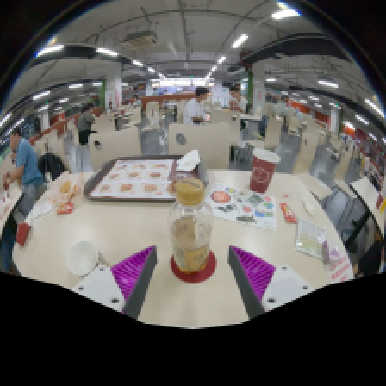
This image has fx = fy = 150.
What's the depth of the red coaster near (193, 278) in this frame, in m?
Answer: It's about 0.246 metres away.
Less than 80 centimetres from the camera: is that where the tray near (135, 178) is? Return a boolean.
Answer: True
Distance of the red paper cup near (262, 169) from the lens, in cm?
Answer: Close to 40.7 centimetres.
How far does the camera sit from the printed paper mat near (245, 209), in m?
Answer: Maybe 0.400 metres.
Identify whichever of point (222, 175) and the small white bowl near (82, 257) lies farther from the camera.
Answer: point (222, 175)
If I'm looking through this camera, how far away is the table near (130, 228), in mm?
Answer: 337 millimetres.
